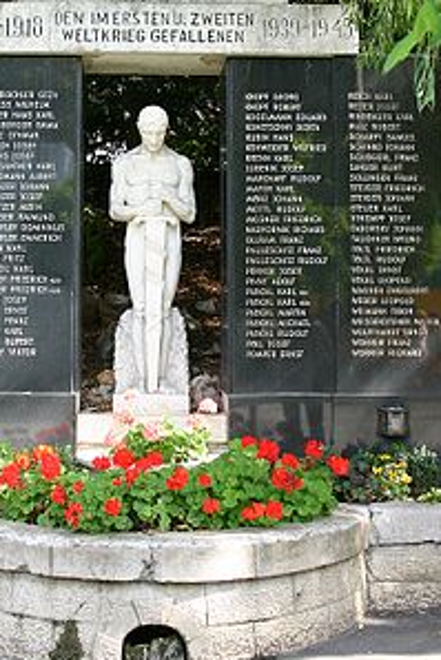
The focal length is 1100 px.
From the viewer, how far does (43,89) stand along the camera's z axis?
7.65 meters

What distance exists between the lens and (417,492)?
23.6 feet

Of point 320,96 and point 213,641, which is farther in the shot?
point 320,96

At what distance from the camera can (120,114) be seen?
10269 millimetres

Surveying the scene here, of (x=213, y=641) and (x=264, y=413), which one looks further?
(x=264, y=413)

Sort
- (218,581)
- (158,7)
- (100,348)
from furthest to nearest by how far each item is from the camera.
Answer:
(100,348) → (158,7) → (218,581)

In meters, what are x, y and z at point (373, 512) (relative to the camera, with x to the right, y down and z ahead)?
(0.89, 1.06, 6.71)

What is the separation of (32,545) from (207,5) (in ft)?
13.2

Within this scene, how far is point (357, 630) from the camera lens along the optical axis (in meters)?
6.31

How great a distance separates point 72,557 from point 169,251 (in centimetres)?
286

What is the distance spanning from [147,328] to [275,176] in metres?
1.41

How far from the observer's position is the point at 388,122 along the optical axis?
25.4 feet

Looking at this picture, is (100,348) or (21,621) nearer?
(21,621)

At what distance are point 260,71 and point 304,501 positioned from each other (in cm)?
315

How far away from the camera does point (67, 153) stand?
25.1ft

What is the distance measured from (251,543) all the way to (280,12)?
3875 mm

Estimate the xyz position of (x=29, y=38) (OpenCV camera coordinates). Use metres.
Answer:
(-1.35, -2.06, 7.57)

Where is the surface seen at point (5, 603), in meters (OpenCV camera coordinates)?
(-1.11, 1.40, 5.81)

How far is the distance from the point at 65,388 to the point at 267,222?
1.81 m

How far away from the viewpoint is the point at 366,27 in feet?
26.0

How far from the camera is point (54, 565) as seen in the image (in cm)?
563

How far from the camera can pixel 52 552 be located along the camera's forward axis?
5.63 m

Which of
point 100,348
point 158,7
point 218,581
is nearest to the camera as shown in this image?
point 218,581
